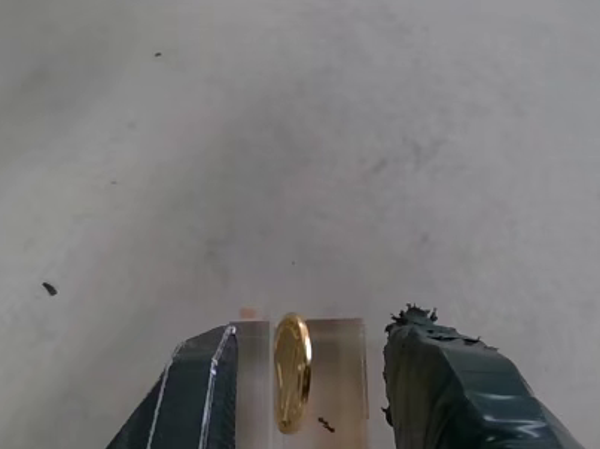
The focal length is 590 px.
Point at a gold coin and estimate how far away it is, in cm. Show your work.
Pixel: (294, 345)
Opposite edges: (293, 314), (293, 431)
Apparent size = 431 - 314 = 117 px
Real size ~ 2.4 cm
Depth = focal length * real size / apparent size = 590 * 2.4 / 117 = 12.1 cm
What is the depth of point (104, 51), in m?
0.174
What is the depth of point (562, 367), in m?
0.130
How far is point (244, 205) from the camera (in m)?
0.152
